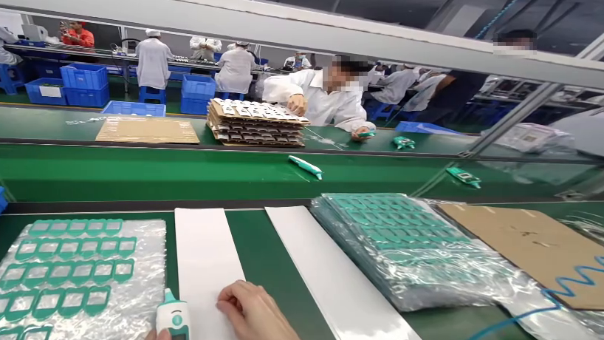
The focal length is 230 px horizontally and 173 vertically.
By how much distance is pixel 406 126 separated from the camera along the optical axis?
291.8 cm

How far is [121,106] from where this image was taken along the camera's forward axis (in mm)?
1355

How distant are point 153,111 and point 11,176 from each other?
3.973 feet

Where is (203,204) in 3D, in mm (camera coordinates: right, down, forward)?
(-217, 109, 506)

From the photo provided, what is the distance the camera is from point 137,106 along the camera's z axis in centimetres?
143.3

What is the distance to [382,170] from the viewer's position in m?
1.489

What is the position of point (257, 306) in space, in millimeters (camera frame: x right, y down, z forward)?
(-58, 235, 320)

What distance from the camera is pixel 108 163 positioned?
21.77 inches

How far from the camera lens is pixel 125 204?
1.334ft

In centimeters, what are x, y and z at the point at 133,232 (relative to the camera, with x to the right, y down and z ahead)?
(-29.2, 15.8, 35.4)

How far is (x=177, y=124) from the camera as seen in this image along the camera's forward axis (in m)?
0.866

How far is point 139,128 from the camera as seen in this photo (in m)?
0.731

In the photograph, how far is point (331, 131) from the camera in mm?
1499

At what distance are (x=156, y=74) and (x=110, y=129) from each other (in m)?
2.593
